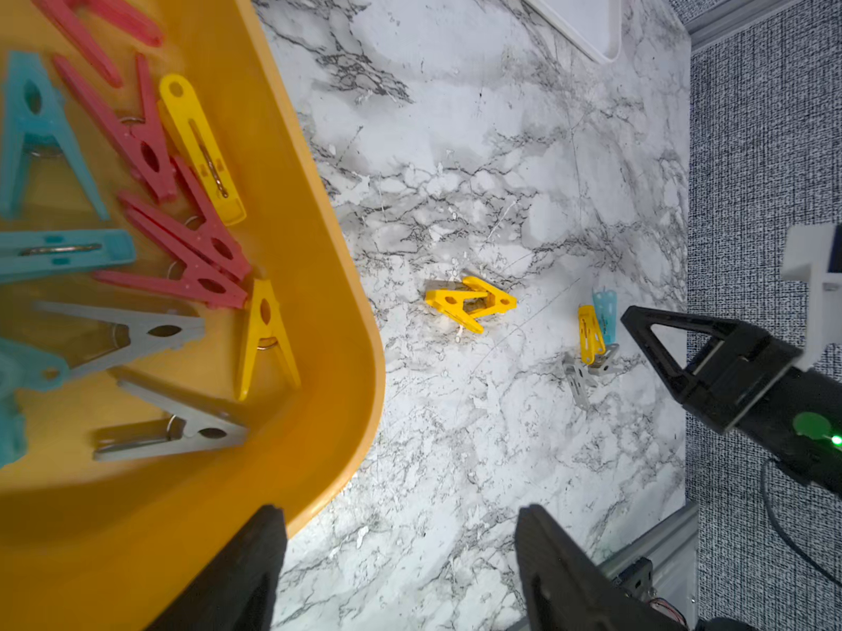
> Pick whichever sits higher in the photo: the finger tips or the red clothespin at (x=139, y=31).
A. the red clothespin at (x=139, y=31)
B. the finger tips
A. the red clothespin at (x=139, y=31)
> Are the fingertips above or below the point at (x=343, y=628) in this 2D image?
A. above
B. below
A. above
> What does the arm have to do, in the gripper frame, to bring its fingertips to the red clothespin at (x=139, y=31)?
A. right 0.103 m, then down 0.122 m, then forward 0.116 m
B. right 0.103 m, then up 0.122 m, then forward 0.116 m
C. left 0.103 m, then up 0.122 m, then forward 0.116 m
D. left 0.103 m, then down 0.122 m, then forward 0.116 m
C. left 0.103 m, then up 0.122 m, then forward 0.116 m
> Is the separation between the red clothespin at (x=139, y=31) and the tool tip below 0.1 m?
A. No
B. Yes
A. No
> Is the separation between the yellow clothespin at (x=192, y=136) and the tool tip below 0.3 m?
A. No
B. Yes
B. Yes
